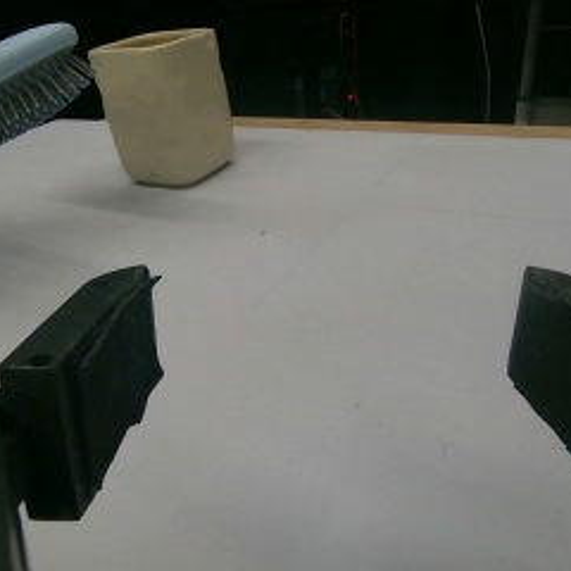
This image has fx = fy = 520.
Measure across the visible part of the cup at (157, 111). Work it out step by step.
Physical size ~ 9.7 cm
Endpoints: (107, 122), (226, 97)
Size in the image = sqrt((226 - 107)**2 + (122 - 97)**2) = 122 px
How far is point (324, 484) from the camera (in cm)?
17.2
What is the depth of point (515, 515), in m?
0.155
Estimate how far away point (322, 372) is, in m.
0.217
